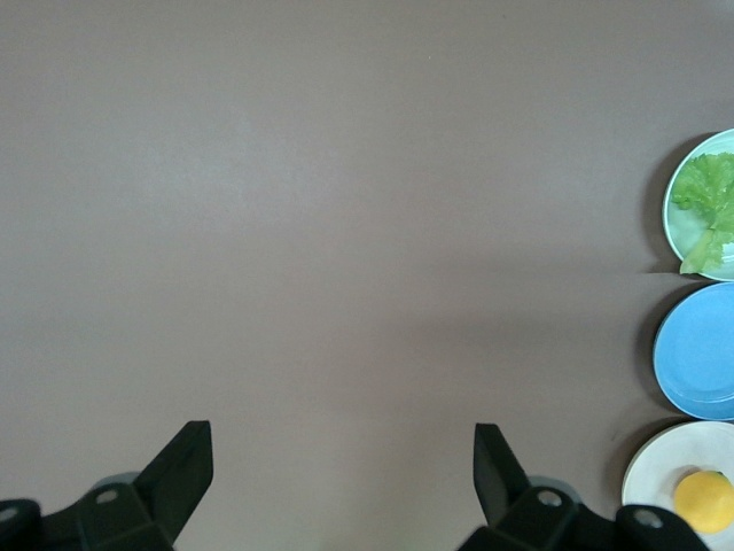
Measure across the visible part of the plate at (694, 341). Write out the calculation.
Real span ≈ 17.6 cm
Opposite edges: (693, 293), (693, 416)
Span in pixels = 416 − 293 = 123 px
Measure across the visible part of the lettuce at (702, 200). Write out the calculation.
Real span ≈ 15.1 cm
Opposite edges: (702, 155), (702, 271)
Span in pixels = 271 − 155 = 116 px
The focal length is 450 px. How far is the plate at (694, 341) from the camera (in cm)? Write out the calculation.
Distance = focal length × real span / span in pixels = 450 × 17.6 / 123 = 64.4 cm
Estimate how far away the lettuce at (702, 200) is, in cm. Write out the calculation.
Distance = focal length × real span / span in pixels = 450 × 15.1 / 116 = 58.6 cm
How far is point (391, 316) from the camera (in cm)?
62.2
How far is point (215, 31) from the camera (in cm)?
56.9
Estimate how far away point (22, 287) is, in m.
0.618
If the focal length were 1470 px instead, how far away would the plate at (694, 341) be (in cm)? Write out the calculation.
Distance = focal length × real span / span in pixels = 1470 × 17.6 / 123 = 210.3 cm
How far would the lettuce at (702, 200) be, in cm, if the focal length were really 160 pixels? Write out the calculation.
Distance = focal length × real span / span in pixels = 160 × 15.1 / 116 = 20.8 cm
